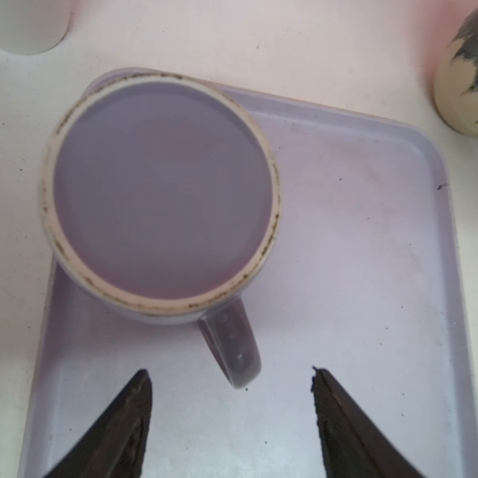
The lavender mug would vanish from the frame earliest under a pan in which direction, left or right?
right
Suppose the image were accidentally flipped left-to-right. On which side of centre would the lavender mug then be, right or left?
right
